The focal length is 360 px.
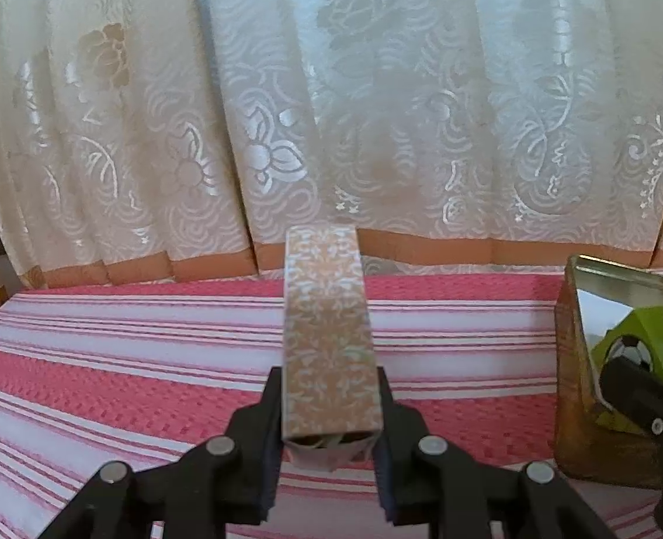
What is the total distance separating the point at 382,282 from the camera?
350mm

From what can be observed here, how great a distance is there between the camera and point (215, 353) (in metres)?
0.262

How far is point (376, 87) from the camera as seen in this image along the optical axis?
0.955 ft

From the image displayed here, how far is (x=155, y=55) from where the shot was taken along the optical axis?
0.245 m

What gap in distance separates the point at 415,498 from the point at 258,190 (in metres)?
0.292

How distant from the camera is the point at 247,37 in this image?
0.781ft

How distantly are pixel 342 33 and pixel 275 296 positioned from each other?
26.0cm

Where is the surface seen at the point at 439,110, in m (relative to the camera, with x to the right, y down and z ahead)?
(0.094, -0.139, 0.280)

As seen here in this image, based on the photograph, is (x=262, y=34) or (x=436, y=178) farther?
(x=436, y=178)

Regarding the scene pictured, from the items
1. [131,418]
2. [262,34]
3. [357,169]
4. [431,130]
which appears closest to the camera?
[131,418]

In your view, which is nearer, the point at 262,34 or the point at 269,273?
the point at 262,34

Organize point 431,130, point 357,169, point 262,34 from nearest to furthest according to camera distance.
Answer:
1. point 262,34
2. point 431,130
3. point 357,169

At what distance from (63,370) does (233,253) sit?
20.5 centimetres

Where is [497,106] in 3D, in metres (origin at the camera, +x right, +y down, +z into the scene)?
(0.160, -0.159, 0.294)

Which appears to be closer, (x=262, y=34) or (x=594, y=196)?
(x=262, y=34)

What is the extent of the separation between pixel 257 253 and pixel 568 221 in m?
0.338

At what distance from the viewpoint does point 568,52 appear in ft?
0.785

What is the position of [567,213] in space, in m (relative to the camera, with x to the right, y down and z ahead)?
(0.255, -0.064, 0.322)

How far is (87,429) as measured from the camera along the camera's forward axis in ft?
0.607

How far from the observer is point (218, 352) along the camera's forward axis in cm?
26.5

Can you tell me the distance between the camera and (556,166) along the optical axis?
0.984 ft

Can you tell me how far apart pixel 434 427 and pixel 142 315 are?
0.931ft

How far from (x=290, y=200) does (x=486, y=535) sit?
30.3 centimetres
